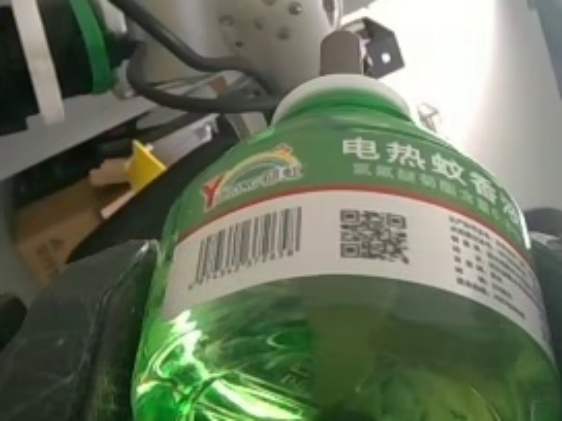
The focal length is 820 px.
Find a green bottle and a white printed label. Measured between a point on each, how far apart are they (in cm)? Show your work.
Green bottle: at (348, 376), depth ≈ 7.6 cm
White printed label: at (331, 232), depth ≈ 7.4 cm
Offset across the image ≈ 1.4 cm
Depth offset = 7.6 - 7.4 = 0.2 cm
Distance = √(offset across the image² + depth offset²) = √(1.4² + 0.2²) = 1.4 cm
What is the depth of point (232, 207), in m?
0.081
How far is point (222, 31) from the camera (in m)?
0.364
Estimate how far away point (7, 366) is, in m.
0.071
